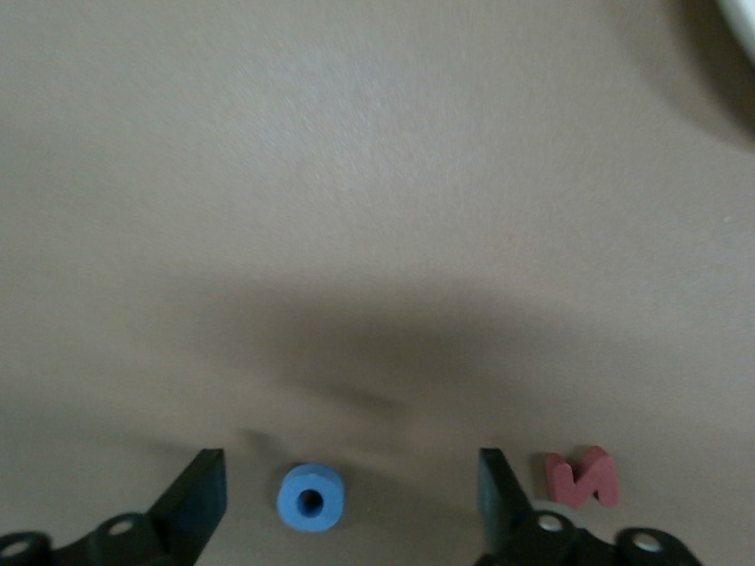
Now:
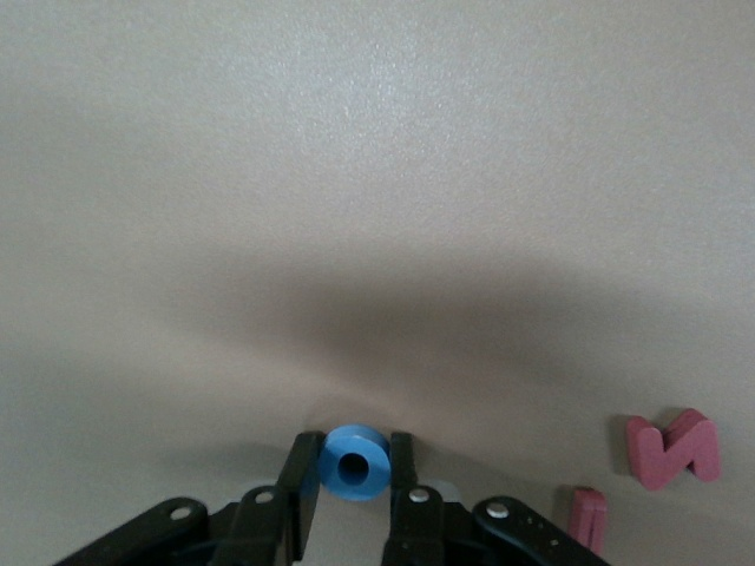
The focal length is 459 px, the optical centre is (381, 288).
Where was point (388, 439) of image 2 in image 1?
[342, 476]
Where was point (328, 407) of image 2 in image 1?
[293, 446]
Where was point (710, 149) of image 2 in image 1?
[606, 238]
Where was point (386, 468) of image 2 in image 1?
[339, 503]
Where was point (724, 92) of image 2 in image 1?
[615, 196]
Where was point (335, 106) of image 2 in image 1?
[306, 191]
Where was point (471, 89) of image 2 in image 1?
[419, 183]
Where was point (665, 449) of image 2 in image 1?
[575, 481]
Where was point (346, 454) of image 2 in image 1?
[304, 490]
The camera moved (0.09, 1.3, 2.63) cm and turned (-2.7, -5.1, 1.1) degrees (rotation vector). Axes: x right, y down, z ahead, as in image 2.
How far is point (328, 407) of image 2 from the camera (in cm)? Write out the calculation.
Same point in image 1: (293, 446)
Lens distortion: small
Corrected for the turn = (293, 446) rotated by (2.7, 5.1, -1.1) degrees = (338, 422)
Disparity in y = 422 - 407 = 15 px
Pixels from centre = 422 - 288 = 134 px
Depth = (focal length * move down - pixels from centre * move ahead) / disparity = (459 * 1.3 - 134 * 2.63) / 15 = (596.7 - 352.42) / 15 = 244.28 / 15 = 16.3 cm
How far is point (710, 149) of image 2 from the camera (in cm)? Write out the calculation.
Same point in image 1: (606, 238)
Lens distortion: small
Corrected for the turn = (606, 238) rotated by (2.7, 5.1, -1.1) degrees = (660, 208)
Disparity in y = 208 - 149 = 59 px
Pixels from centre = 208 - 288 = -80 px
Depth = (focal length * move down - pixels from centre * move ahead) / disparity = (459 * 1.3 - (-80) * 2.63) / 59 = (596.7 - (-210.4)) / 59 = 807.1 / 59 = 13.7 cm
